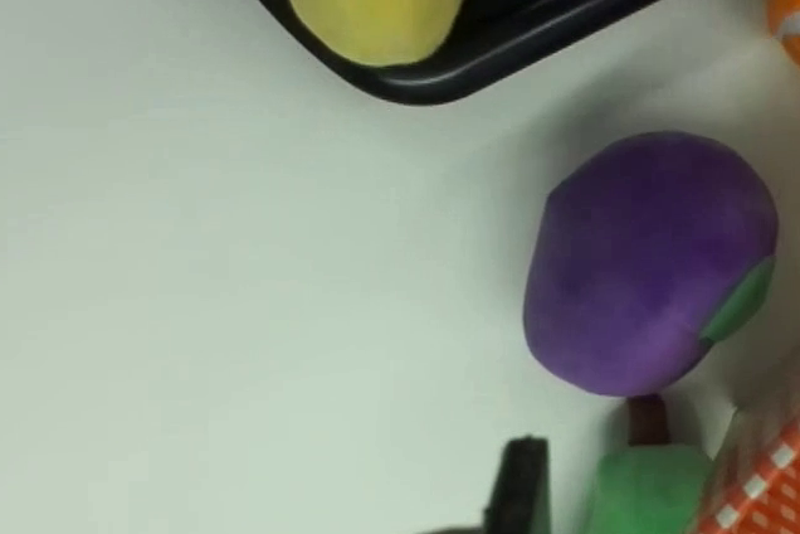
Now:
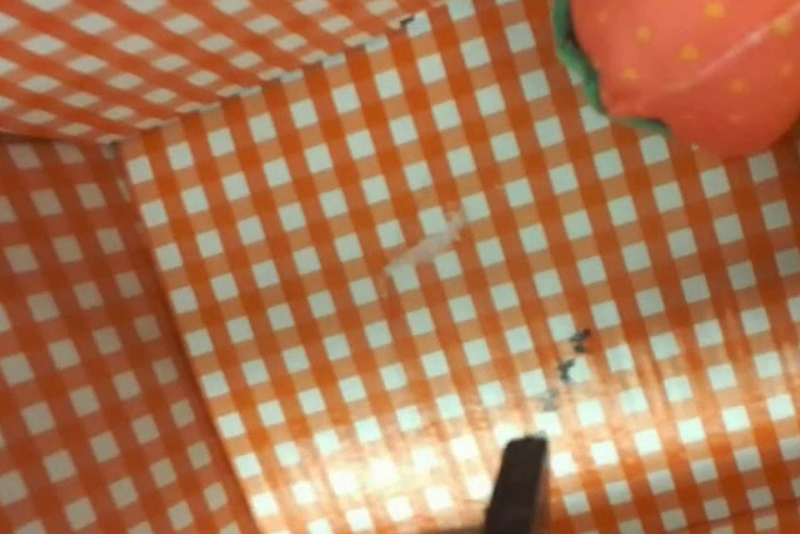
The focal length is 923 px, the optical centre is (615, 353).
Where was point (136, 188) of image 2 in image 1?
hidden
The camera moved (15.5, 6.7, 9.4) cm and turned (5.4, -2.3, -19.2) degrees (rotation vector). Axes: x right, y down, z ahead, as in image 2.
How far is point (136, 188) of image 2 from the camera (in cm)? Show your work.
Match in image 1: hidden, so can't triangulate
Depth by eye ≈ 22.9 cm
